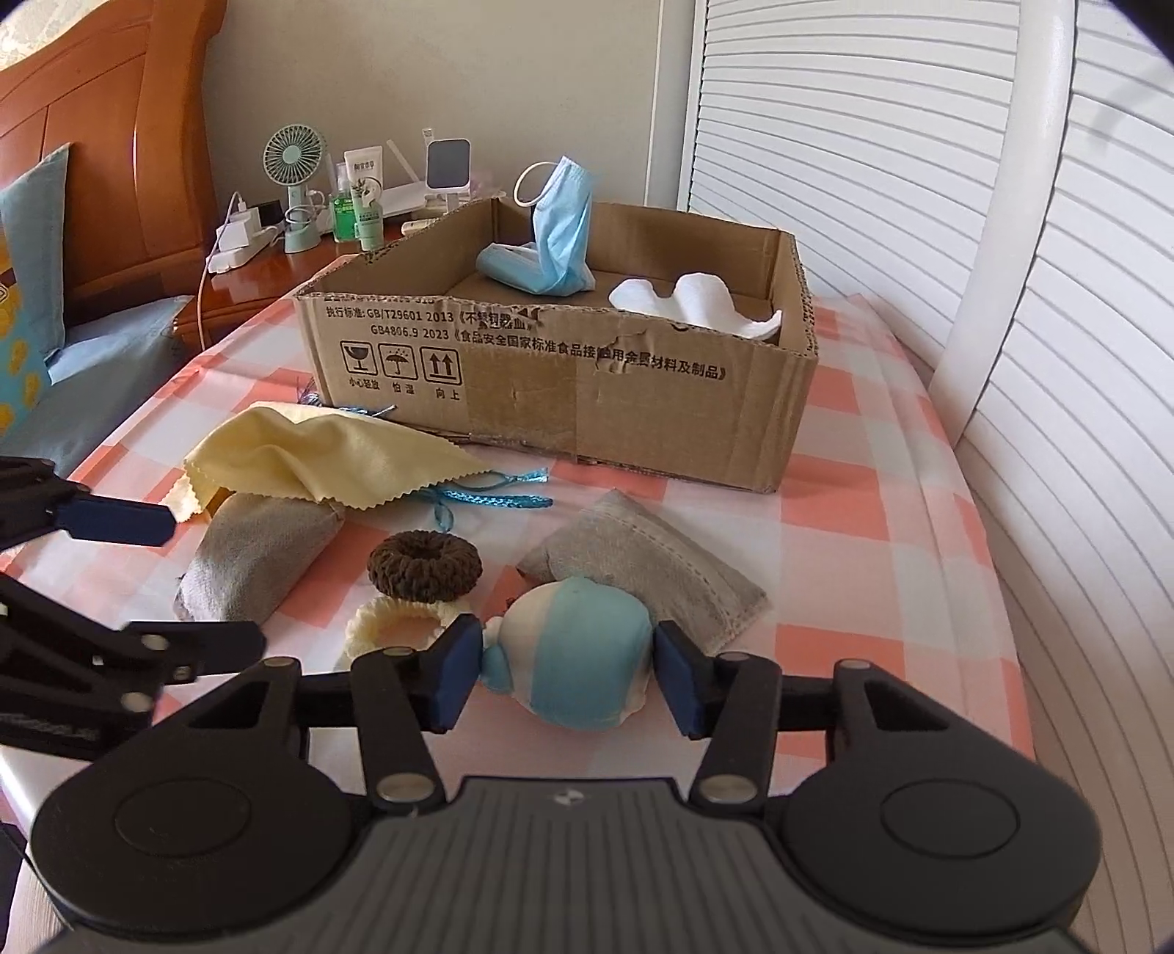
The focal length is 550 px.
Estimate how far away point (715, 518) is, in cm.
24.1
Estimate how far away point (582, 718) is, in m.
0.13
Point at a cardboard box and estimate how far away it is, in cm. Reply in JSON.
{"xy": [588, 397], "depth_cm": 23.7}
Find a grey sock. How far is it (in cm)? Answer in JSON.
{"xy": [250, 558], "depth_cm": 19.0}
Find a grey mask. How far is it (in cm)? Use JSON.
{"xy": [646, 573], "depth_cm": 19.4}
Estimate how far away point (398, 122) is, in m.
0.78
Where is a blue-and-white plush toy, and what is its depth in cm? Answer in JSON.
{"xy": [573, 654], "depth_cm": 12.4}
